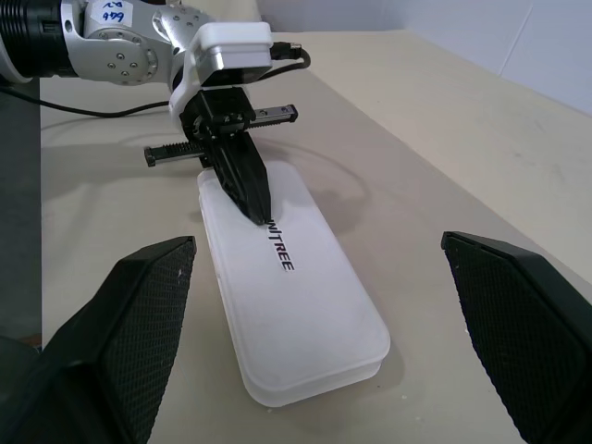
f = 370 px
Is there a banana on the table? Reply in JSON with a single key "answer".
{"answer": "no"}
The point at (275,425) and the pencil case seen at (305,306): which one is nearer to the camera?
The point at (275,425).
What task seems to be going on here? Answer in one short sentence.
A robot arm seems to be pressing on or handling a white plastic case.
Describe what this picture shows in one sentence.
A silver and black robot arm reaches down to a long white case with dark lettering on a pale surface, with two dark gripper fingers in the foreground.
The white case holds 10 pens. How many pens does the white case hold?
10 pens
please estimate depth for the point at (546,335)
6.3 centimetres.
